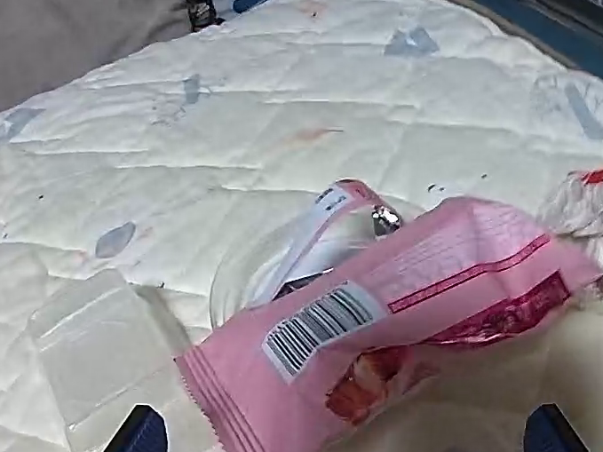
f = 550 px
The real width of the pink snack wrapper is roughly 4.0 centimeters.
